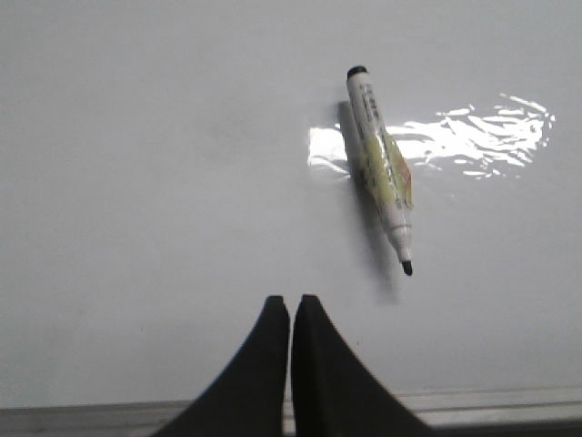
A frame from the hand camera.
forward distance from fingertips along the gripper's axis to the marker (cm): 14.6
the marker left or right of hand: right
